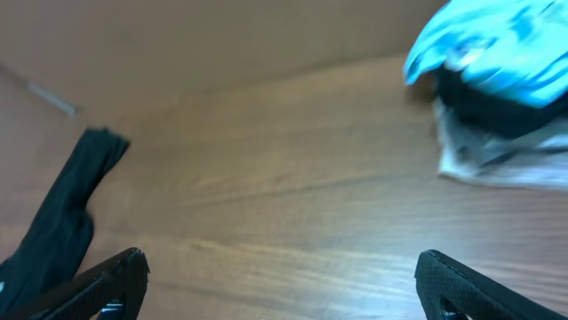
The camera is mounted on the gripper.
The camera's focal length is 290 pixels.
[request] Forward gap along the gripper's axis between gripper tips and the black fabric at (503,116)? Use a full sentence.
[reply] The gripper's remaining advance to be level with the black fabric at (503,116) is 0.222 metres.
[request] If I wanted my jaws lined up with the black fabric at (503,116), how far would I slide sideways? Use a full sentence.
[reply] With respect to the gripper tips, the lateral displacement of the black fabric at (503,116) is 0.233 metres right.
